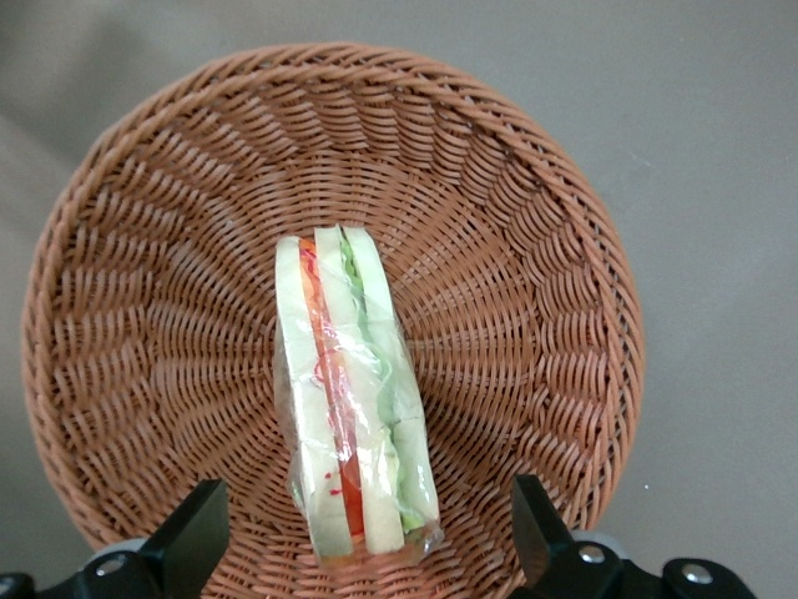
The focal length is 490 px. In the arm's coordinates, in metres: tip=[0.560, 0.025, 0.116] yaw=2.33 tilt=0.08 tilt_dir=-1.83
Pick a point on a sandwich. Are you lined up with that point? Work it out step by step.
Sandwich: at (364, 487)
Where the gripper would land: (367, 458)
Offset right in the picture ≈ -0.001 m
Offset up in the picture ≈ -0.008 m
Picture right, in the arm's axes = (cos(yaw), sin(yaw)) = (cos(2.33), sin(2.33)) = (-0.688, 0.725)
Picture up, in the arm's axes = (-sin(yaw), cos(yaw)) = (-0.725, -0.688)
Move = offset right × picture right + offset up × picture up = -0.001 × (-0.688, 0.725) + (-0.008) × (-0.725, -0.688) = (0.006, 0.005) m
Goal = tip + move = (0.560, 0.025) + (0.006, 0.005) = (0.566, 0.030) m
Length of the move = √(0.006² + 0.005²) = 0.008 m
Lined up (within 0.02 m)? 0.008 < 0.02, so yes
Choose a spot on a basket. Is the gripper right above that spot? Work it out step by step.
Basket: at (287, 140)
Where the gripper would land: (367, 458)
Offset right in the picture ≈ -0.050 m
Offset up in the picture ≈ 0.130 m
Picture right, in the arm's axes = (cos(yaw), sin(yaw)) = (cos(2.33), sin(2.33)) = (-0.688, 0.725)
Picture up, in the arm's axes = (-sin(yaw), cos(yaw)) = (-0.725, -0.688)
Move = offset right × picture right + offset up × picture up = -0.050 × (-0.688, 0.725) + 0.130 × (-0.725, -0.688) = (-0.060, -0.126) m
Goal = tip + move = (0.560, 0.025) + (-0.060, -0.126) = (0.500, -0.101) m
Length of the move = √((-0.060)² + (-0.126)²) = 0.140 m
Lined up (within 0.02 m)? 0.140 ≥ 0.02, so no
